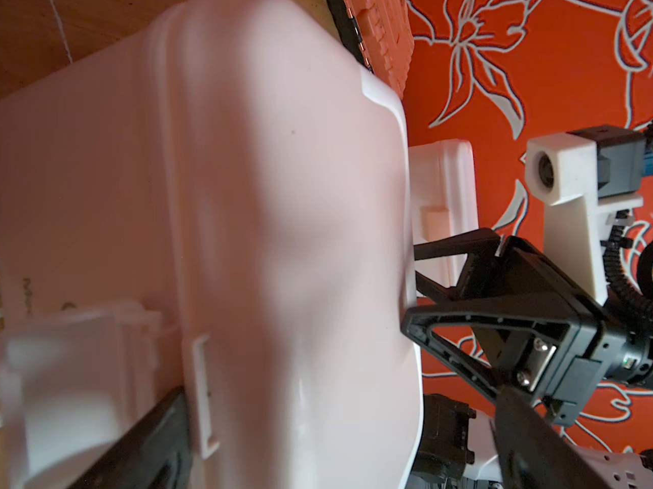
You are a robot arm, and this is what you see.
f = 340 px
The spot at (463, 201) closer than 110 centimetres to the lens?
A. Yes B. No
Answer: A. Yes
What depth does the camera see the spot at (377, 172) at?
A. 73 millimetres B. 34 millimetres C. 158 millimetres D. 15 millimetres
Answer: C. 158 millimetres
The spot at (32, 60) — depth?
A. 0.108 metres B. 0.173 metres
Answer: B. 0.173 metres
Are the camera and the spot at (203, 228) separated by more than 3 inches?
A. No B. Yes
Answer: B. Yes
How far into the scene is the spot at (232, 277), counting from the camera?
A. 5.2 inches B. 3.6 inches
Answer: B. 3.6 inches
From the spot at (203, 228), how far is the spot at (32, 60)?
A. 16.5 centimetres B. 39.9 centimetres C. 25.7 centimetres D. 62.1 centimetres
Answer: A. 16.5 centimetres
